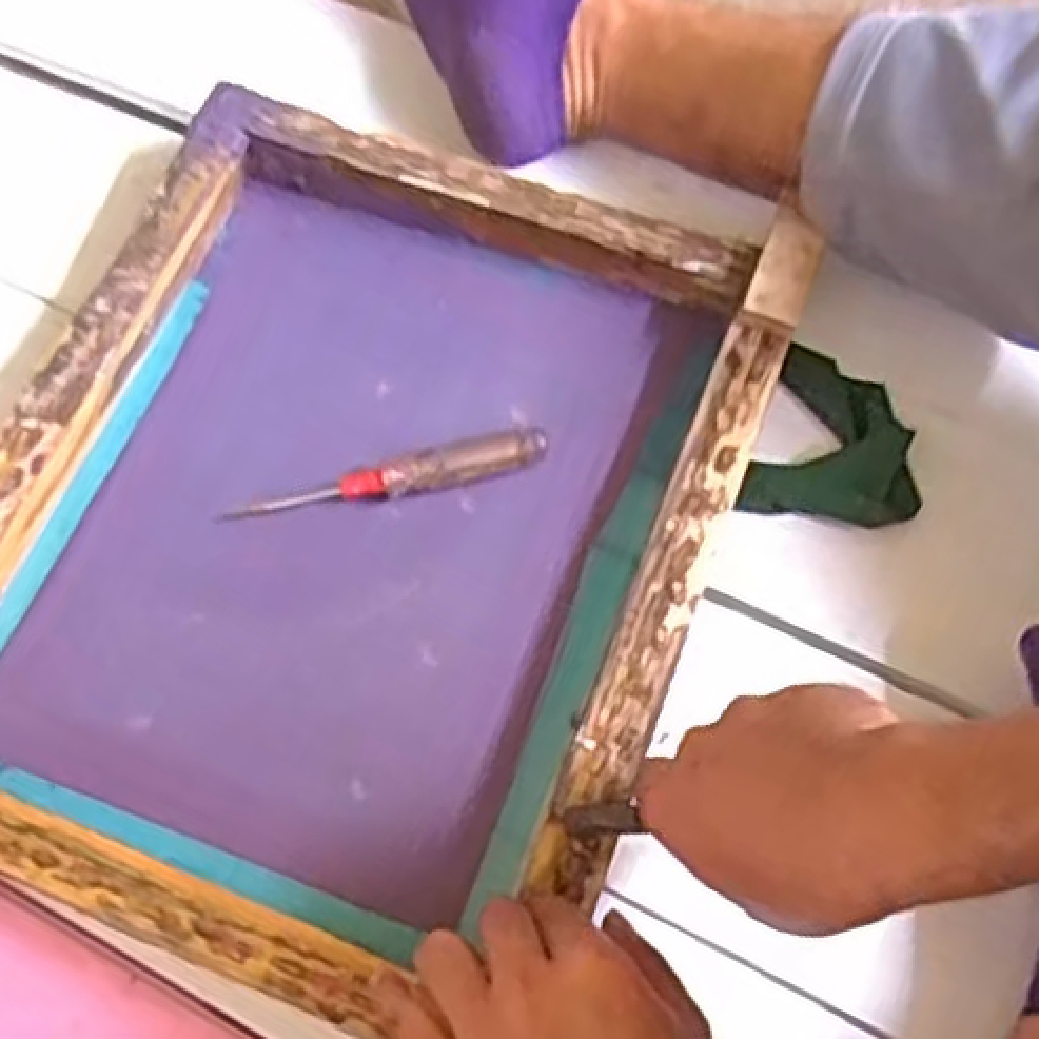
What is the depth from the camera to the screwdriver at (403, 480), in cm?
65.1
